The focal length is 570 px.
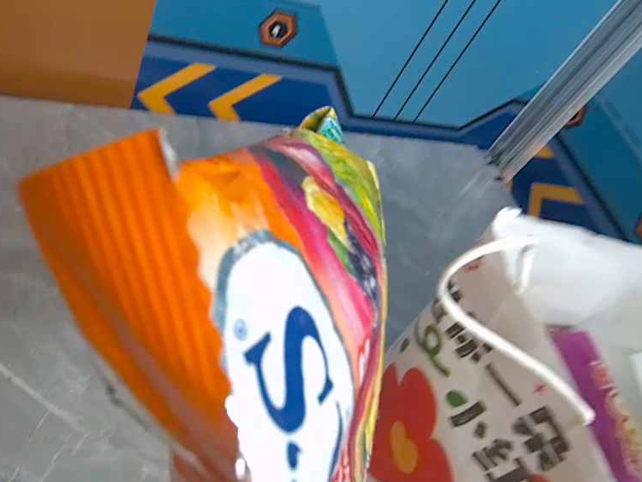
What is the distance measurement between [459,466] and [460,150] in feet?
1.987

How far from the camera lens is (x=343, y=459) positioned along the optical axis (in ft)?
0.301

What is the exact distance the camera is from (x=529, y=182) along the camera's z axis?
919 millimetres

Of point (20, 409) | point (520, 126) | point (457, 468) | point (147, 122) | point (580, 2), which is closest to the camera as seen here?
point (457, 468)

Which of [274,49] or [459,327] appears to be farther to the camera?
[274,49]

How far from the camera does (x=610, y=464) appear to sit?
368 mm

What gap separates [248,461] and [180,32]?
57.4 centimetres

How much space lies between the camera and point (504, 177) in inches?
37.29

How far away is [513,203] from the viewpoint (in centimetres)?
85.9

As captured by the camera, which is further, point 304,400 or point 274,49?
point 274,49

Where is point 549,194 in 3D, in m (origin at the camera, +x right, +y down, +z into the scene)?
(0.342, -0.066, 0.891)

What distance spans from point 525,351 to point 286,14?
446mm

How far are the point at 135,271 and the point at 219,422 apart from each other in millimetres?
21

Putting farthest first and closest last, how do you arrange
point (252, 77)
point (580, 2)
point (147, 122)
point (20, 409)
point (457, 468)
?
point (580, 2) → point (252, 77) → point (147, 122) → point (20, 409) → point (457, 468)

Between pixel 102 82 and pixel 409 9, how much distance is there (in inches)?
13.76

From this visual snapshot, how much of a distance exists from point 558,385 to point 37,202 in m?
0.255

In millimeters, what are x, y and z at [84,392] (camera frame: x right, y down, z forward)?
(-181, 108, 424)

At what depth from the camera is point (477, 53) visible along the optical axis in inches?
29.84

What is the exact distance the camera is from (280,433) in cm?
7.9

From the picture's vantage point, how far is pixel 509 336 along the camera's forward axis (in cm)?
29.9

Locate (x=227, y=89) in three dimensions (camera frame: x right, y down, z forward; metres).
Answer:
(-0.111, -0.164, 0.660)

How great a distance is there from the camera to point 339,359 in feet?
0.313

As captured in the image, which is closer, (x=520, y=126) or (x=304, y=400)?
(x=304, y=400)
